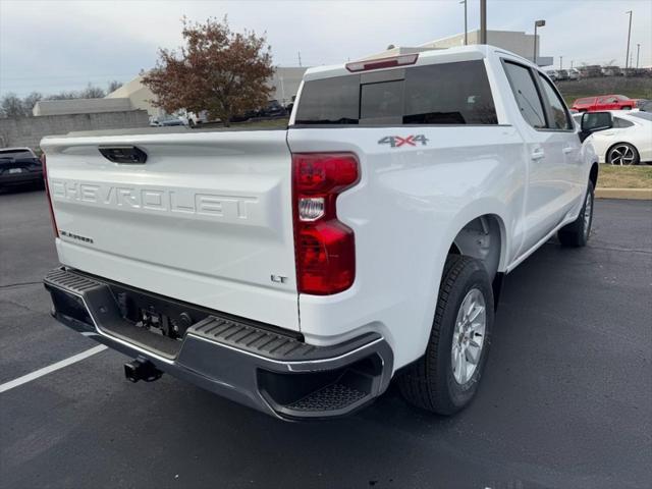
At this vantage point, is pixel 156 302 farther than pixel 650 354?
No

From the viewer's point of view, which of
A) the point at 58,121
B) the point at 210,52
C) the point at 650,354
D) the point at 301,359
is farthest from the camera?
the point at 58,121

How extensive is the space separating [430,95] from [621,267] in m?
3.09

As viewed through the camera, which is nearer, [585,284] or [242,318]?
[242,318]

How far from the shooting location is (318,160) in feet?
6.33

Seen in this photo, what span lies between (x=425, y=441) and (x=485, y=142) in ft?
5.55

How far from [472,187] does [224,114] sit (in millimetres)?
22614

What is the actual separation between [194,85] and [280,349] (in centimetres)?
2329

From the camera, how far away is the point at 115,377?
144 inches

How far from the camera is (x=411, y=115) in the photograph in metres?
4.12

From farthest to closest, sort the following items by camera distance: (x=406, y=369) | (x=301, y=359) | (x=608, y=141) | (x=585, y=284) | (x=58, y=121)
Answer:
(x=58, y=121)
(x=608, y=141)
(x=585, y=284)
(x=406, y=369)
(x=301, y=359)

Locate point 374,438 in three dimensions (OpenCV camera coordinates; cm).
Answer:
(26, 105, 284)

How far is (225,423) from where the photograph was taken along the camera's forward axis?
305 centimetres

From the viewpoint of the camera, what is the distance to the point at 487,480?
2477 millimetres

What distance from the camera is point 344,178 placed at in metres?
1.96

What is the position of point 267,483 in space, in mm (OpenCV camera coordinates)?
(-282, 1152, 2531)

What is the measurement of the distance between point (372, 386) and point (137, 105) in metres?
70.7

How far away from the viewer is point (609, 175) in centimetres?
1056

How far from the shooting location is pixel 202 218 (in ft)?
7.43

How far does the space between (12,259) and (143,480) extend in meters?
6.06

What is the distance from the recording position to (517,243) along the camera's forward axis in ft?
12.1

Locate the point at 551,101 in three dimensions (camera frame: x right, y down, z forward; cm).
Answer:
(205, -130, 477)

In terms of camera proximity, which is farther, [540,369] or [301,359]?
[540,369]
